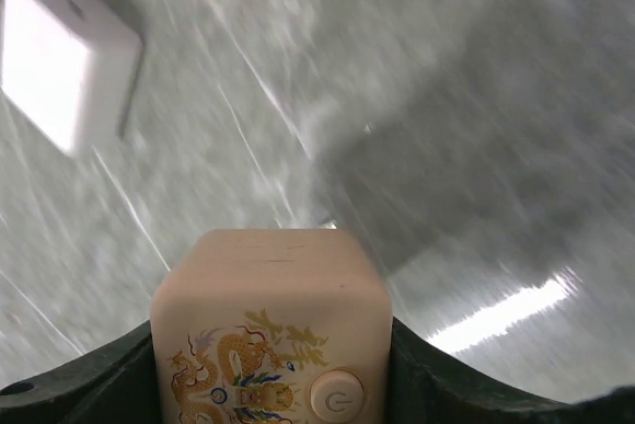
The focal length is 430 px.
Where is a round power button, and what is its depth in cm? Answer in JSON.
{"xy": [336, 390], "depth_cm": 9.4}
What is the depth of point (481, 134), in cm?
13.7
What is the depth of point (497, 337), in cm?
16.3
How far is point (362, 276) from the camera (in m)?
0.097
